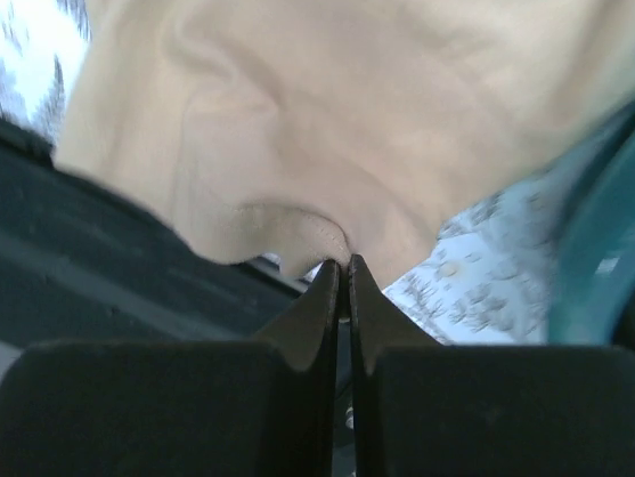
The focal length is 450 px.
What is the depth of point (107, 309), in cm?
24.5
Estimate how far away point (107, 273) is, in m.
0.23
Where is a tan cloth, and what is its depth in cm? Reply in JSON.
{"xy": [304, 95], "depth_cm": 18.8}
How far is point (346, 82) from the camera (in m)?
0.19
